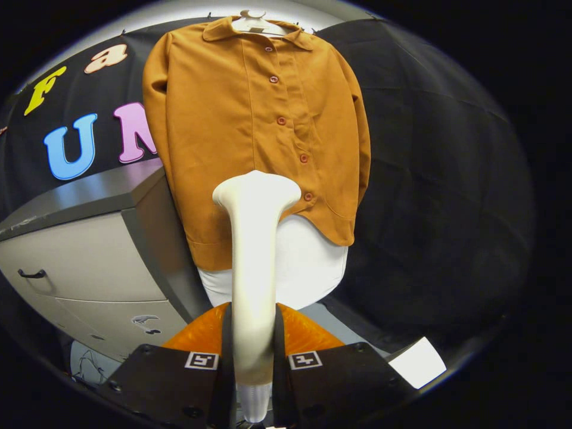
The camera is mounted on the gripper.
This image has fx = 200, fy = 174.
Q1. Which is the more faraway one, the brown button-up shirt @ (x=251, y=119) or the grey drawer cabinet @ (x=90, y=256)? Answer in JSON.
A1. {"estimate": "brown button-up shirt"}

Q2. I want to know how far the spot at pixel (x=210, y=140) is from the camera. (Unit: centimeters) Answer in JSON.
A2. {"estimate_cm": 27.2}

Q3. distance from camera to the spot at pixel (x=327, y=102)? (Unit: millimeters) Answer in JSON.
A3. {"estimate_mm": 327}

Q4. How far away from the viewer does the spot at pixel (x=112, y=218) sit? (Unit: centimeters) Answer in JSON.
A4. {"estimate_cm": 13.8}

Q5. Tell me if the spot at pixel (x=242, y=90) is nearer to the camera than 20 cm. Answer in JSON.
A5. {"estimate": false}

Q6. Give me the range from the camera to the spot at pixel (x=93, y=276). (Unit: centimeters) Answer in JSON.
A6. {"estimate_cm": 15.7}

